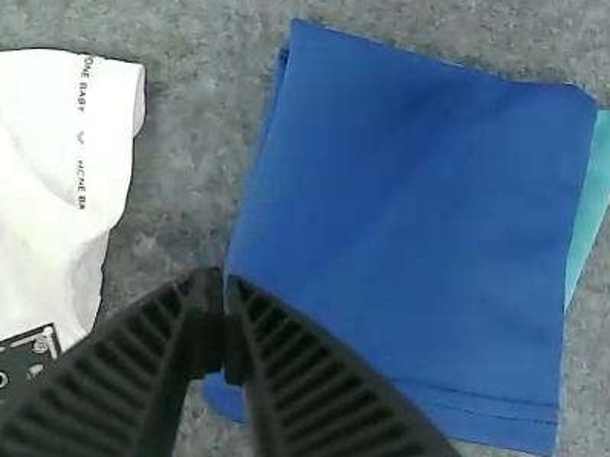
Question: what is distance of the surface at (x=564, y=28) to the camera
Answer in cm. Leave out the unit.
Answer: 36.5

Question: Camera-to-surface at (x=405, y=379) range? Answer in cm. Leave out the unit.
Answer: 29.1

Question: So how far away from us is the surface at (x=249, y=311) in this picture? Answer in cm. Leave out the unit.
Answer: 12.2

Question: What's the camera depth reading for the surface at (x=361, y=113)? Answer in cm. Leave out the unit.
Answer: 30.4

